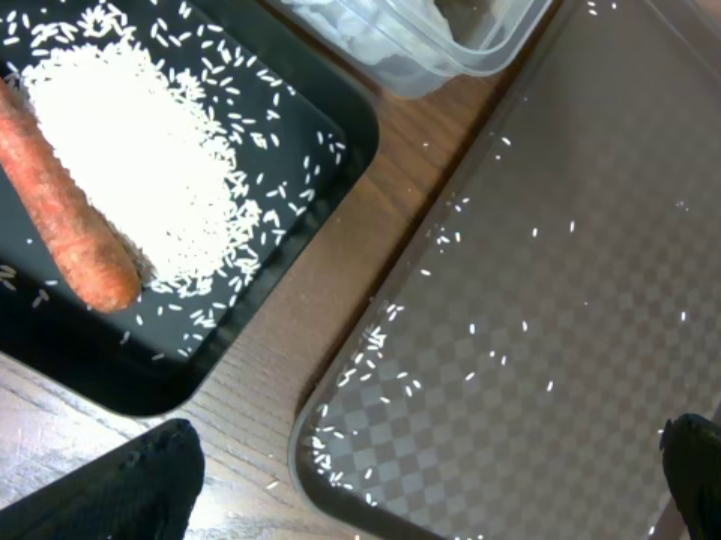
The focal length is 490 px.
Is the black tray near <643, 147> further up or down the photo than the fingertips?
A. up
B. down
A
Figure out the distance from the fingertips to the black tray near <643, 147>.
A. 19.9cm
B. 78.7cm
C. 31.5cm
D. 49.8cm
C
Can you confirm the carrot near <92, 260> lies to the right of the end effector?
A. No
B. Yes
A
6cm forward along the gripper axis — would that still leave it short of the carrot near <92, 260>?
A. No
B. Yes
B
